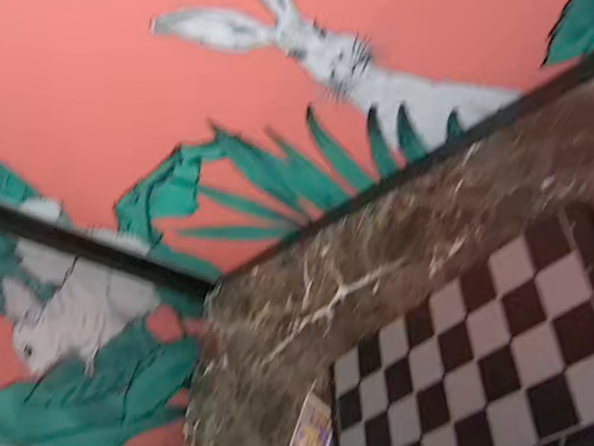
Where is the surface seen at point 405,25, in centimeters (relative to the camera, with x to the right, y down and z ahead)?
(9.1, -15.7, 51.1)

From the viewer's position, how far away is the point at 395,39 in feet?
1.724

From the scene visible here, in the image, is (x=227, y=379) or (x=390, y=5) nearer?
(x=390, y=5)

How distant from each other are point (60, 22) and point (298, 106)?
242mm

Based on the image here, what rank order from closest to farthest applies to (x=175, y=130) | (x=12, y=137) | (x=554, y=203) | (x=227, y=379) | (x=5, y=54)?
(x=554, y=203) → (x=5, y=54) → (x=175, y=130) → (x=12, y=137) → (x=227, y=379)

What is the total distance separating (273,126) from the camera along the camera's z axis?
64.8 centimetres

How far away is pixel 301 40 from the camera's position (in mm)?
541

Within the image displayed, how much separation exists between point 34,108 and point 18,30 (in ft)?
0.387

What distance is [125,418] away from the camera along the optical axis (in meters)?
0.898

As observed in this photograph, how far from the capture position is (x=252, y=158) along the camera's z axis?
705 mm

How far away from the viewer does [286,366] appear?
0.718 meters

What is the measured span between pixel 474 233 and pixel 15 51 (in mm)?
471

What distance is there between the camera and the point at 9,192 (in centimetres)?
83.5

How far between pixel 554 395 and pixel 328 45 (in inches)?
12.43

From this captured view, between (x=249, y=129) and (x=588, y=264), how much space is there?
0.369 m

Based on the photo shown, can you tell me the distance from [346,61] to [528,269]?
23.7 cm

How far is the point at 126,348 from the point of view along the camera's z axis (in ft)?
3.042

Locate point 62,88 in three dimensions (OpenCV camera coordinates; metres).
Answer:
(-0.253, -0.136, 0.637)

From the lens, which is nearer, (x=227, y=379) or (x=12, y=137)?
(x=12, y=137)

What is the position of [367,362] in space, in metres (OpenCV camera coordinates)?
(0.061, 0.111, 0.550)

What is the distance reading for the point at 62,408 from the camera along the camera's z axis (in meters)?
0.852

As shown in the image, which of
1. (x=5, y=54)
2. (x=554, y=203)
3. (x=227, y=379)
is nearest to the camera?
(x=554, y=203)

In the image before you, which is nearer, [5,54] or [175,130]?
[5,54]
